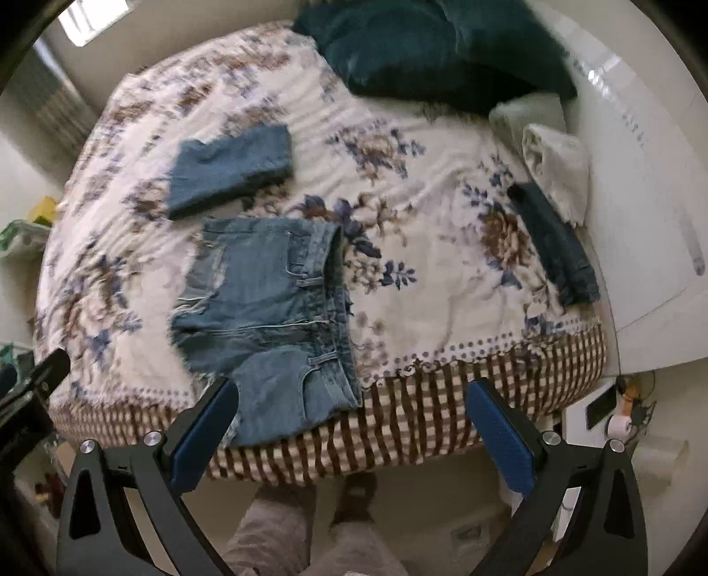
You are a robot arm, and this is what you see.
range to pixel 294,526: 408 millimetres
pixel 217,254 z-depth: 503 millimetres
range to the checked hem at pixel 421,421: 439 millimetres
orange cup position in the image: not in the image
